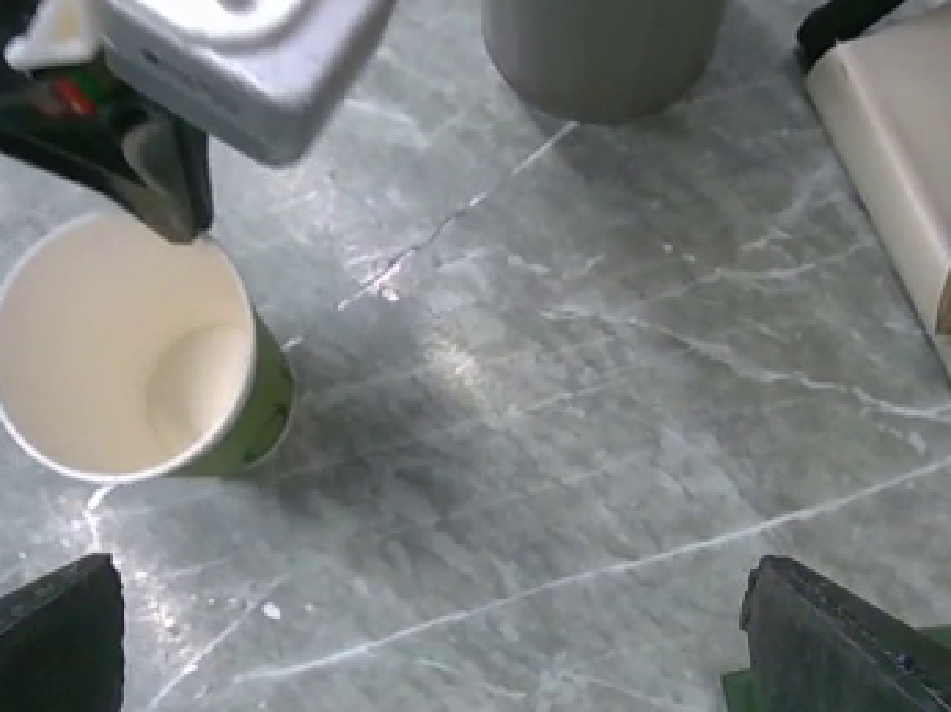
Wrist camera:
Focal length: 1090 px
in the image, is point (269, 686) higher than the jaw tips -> Nope.
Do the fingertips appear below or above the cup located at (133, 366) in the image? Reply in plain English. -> In the image, the fingertips are below the cup located at (133, 366).
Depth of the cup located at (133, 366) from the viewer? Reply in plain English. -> In camera coordinates, the cup located at (133, 366) has a depth of 41.6 cm.
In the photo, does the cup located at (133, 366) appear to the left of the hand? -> Yep.
